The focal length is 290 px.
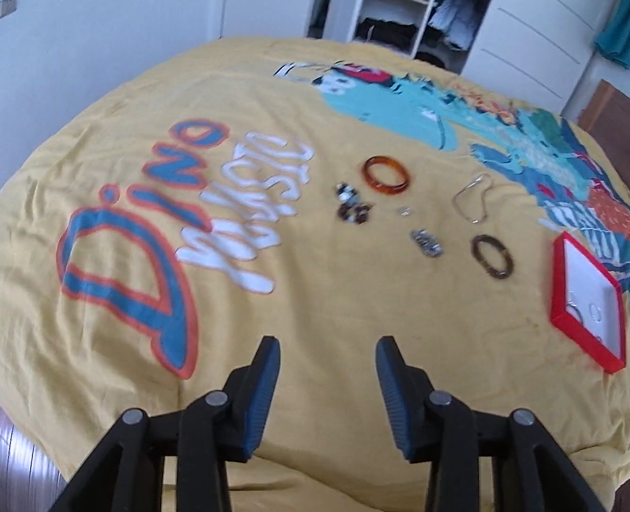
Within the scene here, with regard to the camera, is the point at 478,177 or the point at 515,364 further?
the point at 478,177

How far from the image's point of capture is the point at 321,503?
0.515 feet

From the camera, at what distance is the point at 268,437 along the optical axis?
0.19m

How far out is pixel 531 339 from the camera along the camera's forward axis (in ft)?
0.94

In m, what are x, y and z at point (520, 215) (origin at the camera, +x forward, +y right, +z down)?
(0.441, 0.383, -0.081)

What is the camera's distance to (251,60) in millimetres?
706

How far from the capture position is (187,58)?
0.72 m

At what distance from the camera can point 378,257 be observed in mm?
324

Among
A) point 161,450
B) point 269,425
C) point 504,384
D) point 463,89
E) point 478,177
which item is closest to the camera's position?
point 161,450

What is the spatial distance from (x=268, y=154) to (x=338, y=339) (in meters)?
0.29

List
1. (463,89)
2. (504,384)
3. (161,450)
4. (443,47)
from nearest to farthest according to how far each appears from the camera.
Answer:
1. (161,450)
2. (504,384)
3. (463,89)
4. (443,47)

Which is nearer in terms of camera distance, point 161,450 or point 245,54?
point 161,450

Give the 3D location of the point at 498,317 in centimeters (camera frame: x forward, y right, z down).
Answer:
(30.0, 22.5, 7.3)

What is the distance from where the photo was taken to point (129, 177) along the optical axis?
0.33 m

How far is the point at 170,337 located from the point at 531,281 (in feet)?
1.54

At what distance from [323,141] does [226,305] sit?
324 millimetres

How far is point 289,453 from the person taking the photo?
0.610 feet

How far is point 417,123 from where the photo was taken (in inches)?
22.60

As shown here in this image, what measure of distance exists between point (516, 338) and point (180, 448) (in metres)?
0.37

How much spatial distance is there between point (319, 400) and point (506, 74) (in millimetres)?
1839

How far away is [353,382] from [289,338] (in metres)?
0.07

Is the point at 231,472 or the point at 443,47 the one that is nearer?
the point at 231,472

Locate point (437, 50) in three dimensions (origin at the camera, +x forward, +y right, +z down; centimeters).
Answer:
(153.6, 83.2, -146.2)
